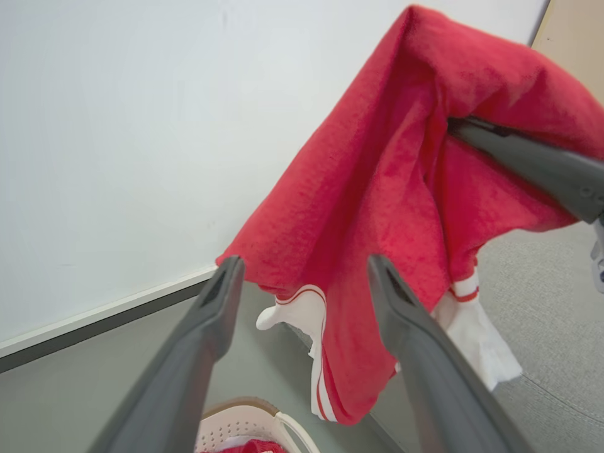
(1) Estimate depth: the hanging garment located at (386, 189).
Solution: 0.15 m
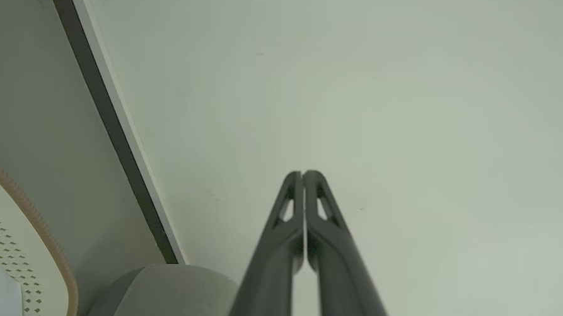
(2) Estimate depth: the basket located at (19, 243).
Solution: 0.41 m
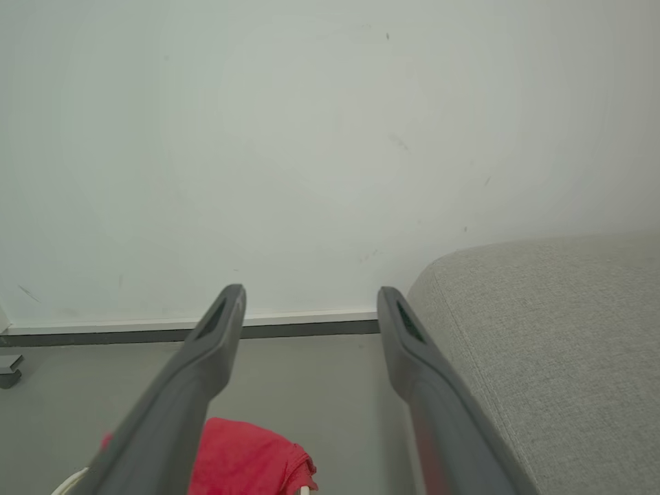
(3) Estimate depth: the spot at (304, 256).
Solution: 0.72 m
